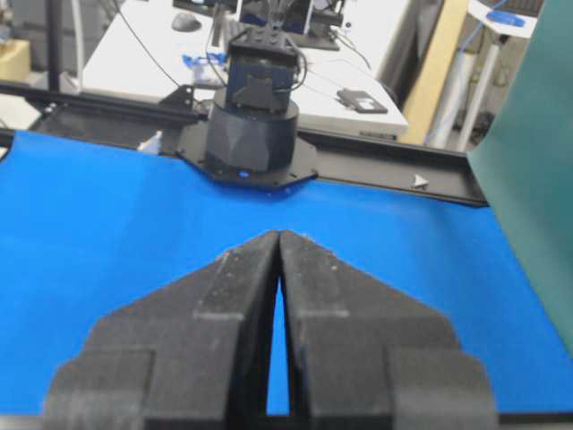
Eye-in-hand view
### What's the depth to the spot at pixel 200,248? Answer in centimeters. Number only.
63.8

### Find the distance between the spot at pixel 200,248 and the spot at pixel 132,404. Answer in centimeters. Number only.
56.5

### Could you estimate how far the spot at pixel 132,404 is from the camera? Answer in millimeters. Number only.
78

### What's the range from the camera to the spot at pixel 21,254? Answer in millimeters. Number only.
572

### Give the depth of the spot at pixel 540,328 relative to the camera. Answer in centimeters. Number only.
62.9

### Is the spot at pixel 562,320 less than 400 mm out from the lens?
Nope

